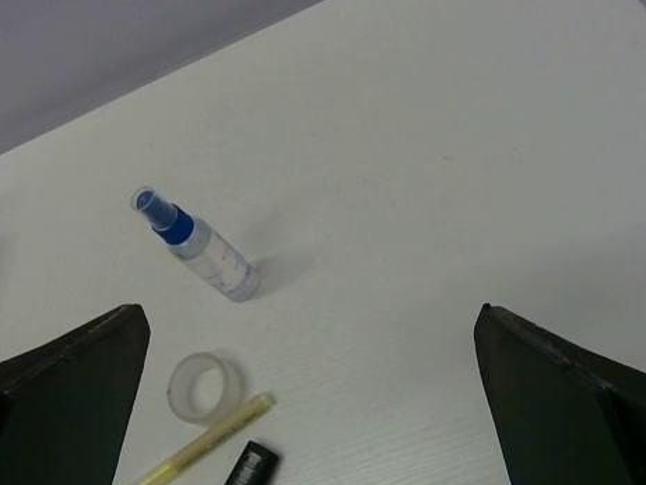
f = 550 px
Looking at this photo, what's the depth of the blue-capped bottle at (200,248) (inches)? Leave out the unit.
=> 14.2
Work out how far the spot at (79,306) is from the spot at (287,390). Report lengths in inches. Leave out the unit.
=> 8.7
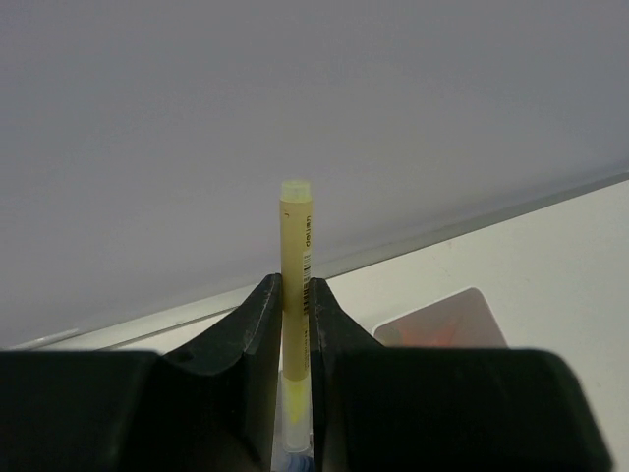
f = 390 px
Looking at this photo, what's the depth of the yellow marker at (295,221) (inches)? Leave out the unit.
=> 5.4
Work out how far the spot at (140,61) is from the spot at (482,438). Report lengths in inches. Leave out the unit.
=> 9.8
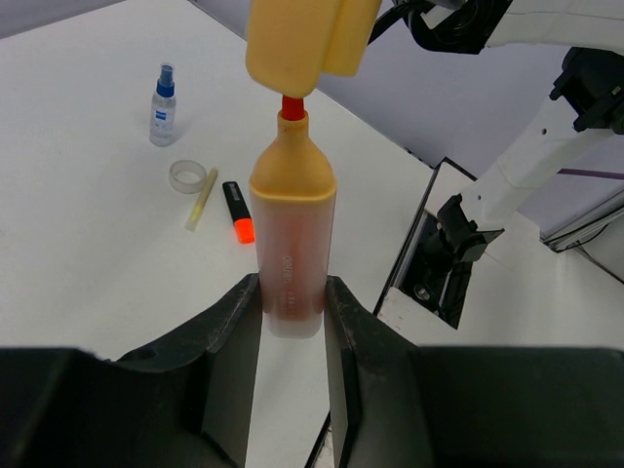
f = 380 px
Looking at this photo, what's the depth of the orange-yellow marker at (291,224) (inches)? Leave out the unit.
=> 4.2
Work out how far the blue-capped bottle at (164,93) is from the orange-yellow marker at (291,224). Report lengths in inches. Leave out the unit.
=> 19.1
